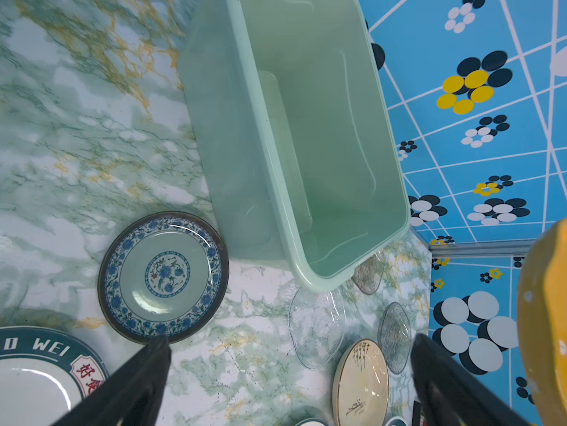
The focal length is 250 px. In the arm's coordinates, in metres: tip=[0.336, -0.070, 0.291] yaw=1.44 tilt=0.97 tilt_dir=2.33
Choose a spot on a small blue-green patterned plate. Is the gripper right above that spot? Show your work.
Small blue-green patterned plate: at (163, 275)
Where the gripper would land: (129, 296)
Offset right in the image ≈ 0.035 m
Offset up in the image ≈ 0.022 m
Image right, in the arm's axes = (cos(yaw), sin(yaw)) = (cos(1.44), sin(1.44)) = (0.130, 0.991)
Image up, in the arm's axes = (-sin(yaw), cos(yaw)) = (-0.991, 0.130)
Move = offset right * image right + offset up * image up = 0.035 * (0.130, 0.991) + 0.022 * (-0.991, 0.130) = (-0.017, 0.038) m
Goal = tip + move = (0.336, -0.070) + (-0.017, 0.038) = (0.319, -0.032) m
Length of the move = sqrt((-0.017)^2 + 0.038^2) = 0.042 m
Lined up (within 0.02 m)? 0.042 >= 0.02, so no
